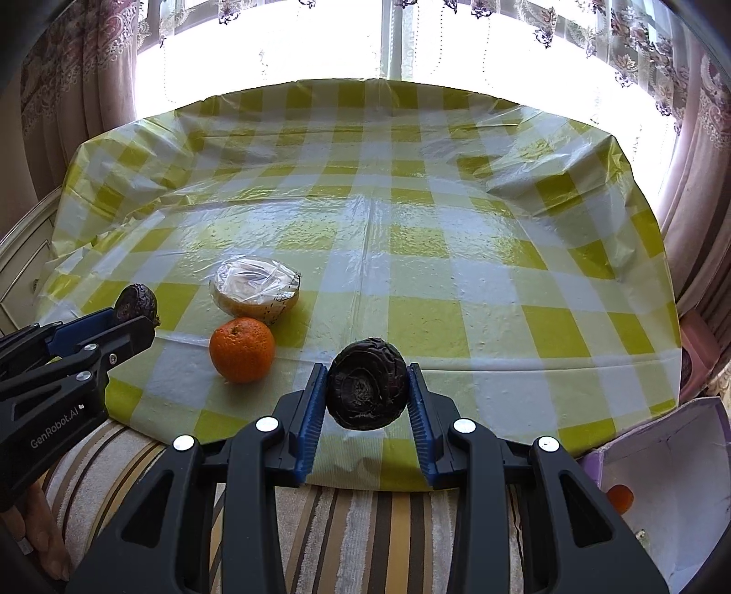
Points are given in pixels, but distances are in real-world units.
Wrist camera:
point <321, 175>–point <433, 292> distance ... 12 in
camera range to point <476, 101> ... 18 in
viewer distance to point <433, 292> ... 9 in
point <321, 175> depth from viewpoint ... 16 in
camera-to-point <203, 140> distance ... 18 in
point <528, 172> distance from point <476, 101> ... 10 in
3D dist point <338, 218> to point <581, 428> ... 12 in
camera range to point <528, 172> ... 13 in
